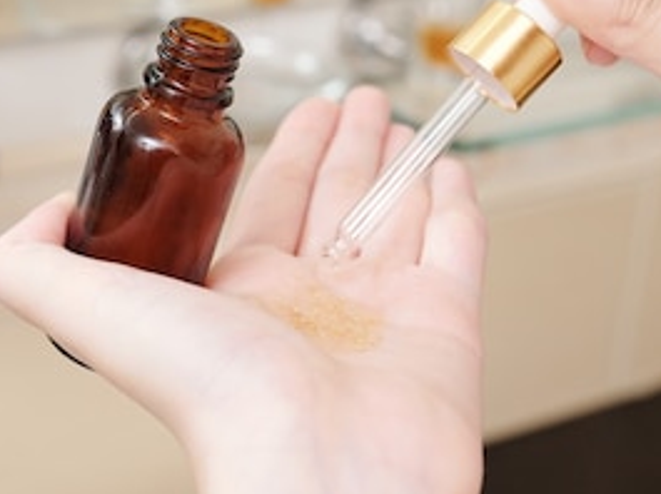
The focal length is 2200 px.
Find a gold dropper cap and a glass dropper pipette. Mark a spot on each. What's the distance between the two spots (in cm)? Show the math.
Gold dropper cap: at (505, 53), depth: about 58.7 cm
Glass dropper pipette: at (485, 78), depth: about 59.2 cm
Difference across the image: about 0.8 cm
Depth difference = 59.2 - 58.7 = 0.5 cm
Distance = sqrt(difference across the image^2 + depth difference^2) = sqrt(0.8^2 + 0.5^2) = 0.9 cm
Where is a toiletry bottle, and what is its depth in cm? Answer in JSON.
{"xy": [165, 158], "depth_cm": 57.0}
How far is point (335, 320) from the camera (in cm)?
61.5
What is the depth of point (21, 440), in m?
0.87
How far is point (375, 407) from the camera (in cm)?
57.9
